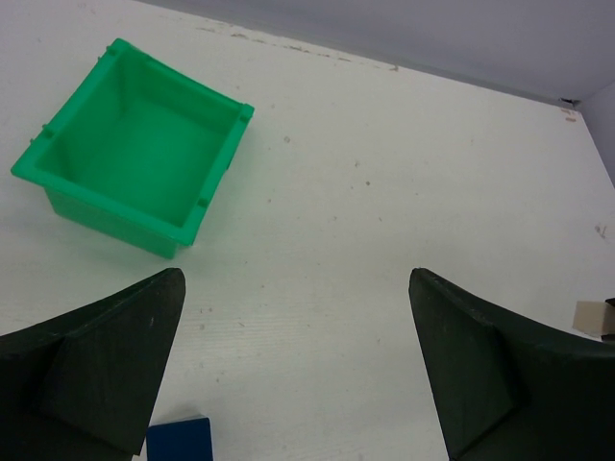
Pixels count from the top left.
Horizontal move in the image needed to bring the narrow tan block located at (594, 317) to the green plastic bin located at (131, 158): left.
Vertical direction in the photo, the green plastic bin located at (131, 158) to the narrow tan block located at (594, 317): down.
